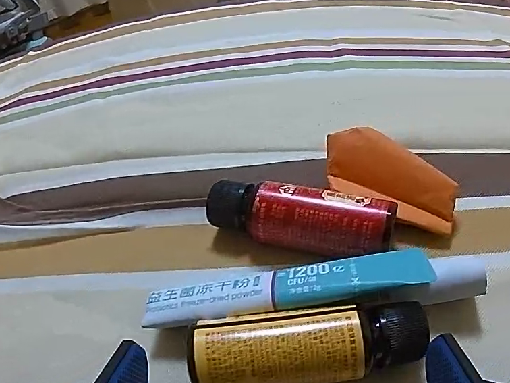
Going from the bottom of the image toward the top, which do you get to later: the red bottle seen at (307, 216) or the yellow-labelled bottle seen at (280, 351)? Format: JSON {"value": "the red bottle"}
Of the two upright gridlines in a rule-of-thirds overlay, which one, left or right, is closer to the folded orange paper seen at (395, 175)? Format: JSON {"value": "right"}
